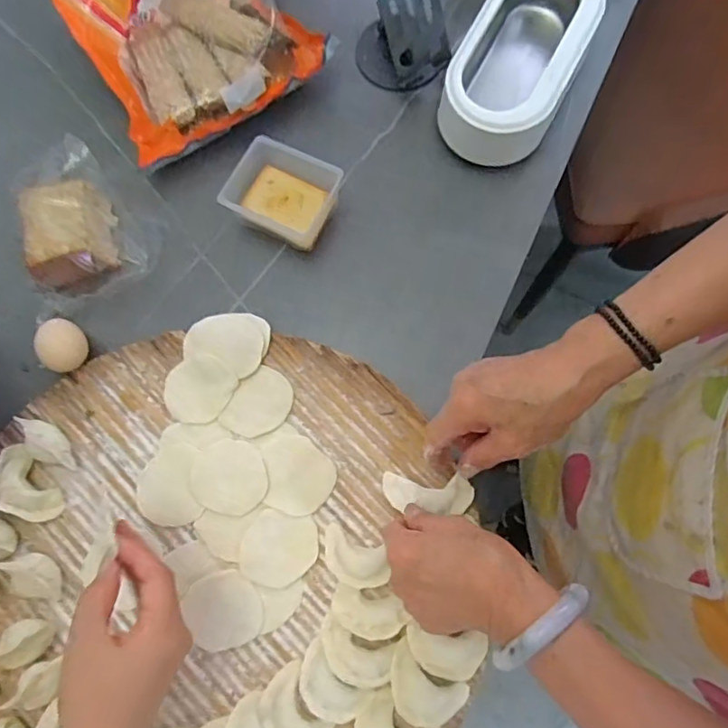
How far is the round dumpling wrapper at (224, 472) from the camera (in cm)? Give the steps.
Edge pixels: (229, 437), (229, 516)
Physical size ≈ 6.5 cm
Size in pixels = 516 − 437 = 79 px
Focal length ≈ 540 px
Depth = focal length × physical size ÷ size in pixels = 540 × 6.5 ÷ 79 = 44.4 cm
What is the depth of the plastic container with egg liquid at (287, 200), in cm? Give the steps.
Edge pixels: (233, 169), (329, 218)
Physical size ≈ 9.8 cm
Size in pixels = √((329 − 233)² + (218 − 169)²) = 108 px
Depth = focal length × physical size ÷ size in pixels = 540 × 9.8 ÷ 108 = 49.0 cm
